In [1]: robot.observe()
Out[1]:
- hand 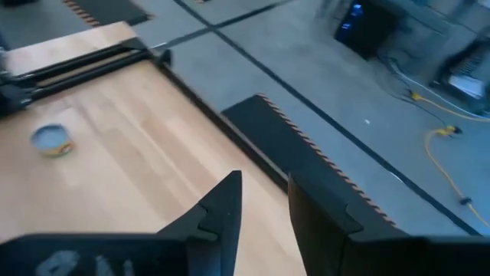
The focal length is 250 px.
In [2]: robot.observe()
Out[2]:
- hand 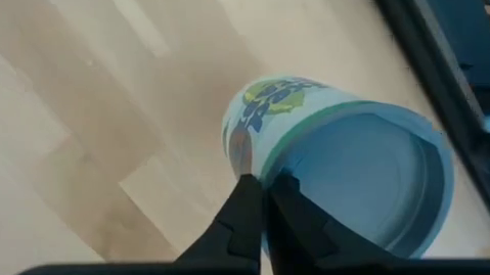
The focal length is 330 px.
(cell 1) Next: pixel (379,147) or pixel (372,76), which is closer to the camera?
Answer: pixel (379,147)
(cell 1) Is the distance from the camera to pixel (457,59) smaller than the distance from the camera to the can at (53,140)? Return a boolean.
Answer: false
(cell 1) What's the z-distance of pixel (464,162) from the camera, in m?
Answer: 2.06 metres
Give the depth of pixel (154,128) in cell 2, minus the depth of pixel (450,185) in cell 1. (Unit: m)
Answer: -1.65 metres
